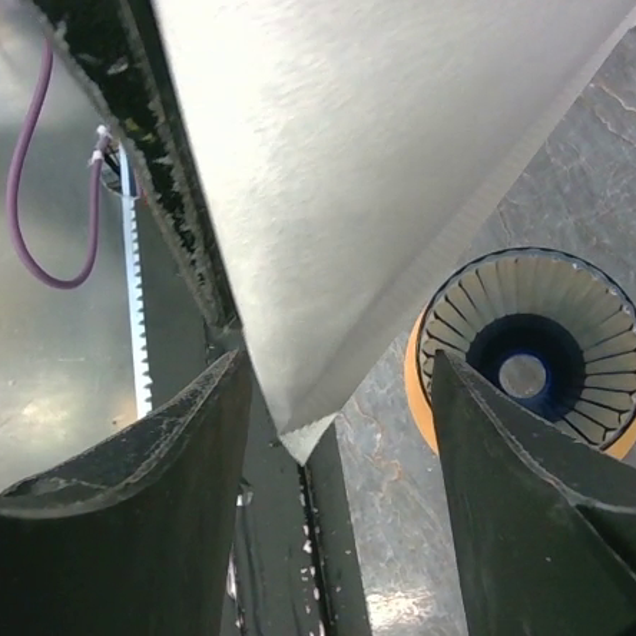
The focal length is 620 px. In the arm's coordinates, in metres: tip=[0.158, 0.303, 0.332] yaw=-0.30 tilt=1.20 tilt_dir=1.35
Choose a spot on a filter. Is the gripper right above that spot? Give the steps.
Filter: pixel (530, 314)
Going straight down, the gripper lands at: (340, 366)
Error right in the picture ≈ 0.063 m
Error up in the picture ≈ 0.057 m
Picture right, in the arm's axes = (cos(yaw), sin(yaw)) = (cos(-0.30), sin(-0.30)) = (0.955, -0.296)
Picture up, in the arm's axes = (-sin(yaw), cos(yaw)) = (0.296, 0.955)
Move = error right × picture right + error up × picture up = 0.063 × (0.955, -0.296) + 0.057 × (0.296, 0.955) = (0.077, 0.036) m
Target = tip + move = (0.158, 0.303) + (0.077, 0.036) = (0.235, 0.339) m
Length of the move = √(0.077² + 0.036²) = 0.085 m
Lined up (within 0.02 m)? 0.085 ≥ 0.02, so no
